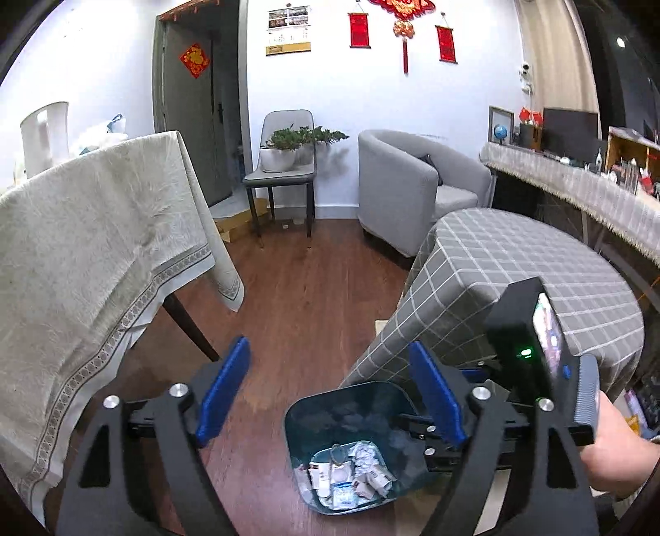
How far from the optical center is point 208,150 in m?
2.149

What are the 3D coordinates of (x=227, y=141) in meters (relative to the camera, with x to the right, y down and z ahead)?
(-1.107, -1.441, 2.356)

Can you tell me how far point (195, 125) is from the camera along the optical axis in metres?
1.881

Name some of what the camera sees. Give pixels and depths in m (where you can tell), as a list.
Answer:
- grey armchair (404, 185): 1.046 m
- grey checked cloth (515, 264): 0.314 m
- green plant (288, 152): 1.319 m
- brown wooden floor (297, 288): 1.156 m
- teal bin (330, 412): 0.455 m
- cream cloth (95, 247)

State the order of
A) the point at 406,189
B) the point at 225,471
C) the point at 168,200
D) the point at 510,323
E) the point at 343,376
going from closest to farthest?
the point at 510,323
the point at 168,200
the point at 225,471
the point at 343,376
the point at 406,189

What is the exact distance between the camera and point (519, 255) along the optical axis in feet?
1.104

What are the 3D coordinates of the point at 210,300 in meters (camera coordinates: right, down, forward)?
(-0.546, 0.127, 1.088)

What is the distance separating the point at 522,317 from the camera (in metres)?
0.106

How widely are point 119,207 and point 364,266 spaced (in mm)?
1151

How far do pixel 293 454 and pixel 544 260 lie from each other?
22.42 inches

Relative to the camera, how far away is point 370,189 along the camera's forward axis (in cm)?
127.4

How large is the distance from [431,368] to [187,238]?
0.453 m

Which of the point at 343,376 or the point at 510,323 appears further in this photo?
the point at 343,376

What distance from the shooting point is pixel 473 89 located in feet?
4.078

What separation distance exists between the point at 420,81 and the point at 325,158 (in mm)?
914

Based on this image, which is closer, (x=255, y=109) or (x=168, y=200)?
(x=168, y=200)

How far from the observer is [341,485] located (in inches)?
17.32

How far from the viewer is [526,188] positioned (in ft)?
4.417
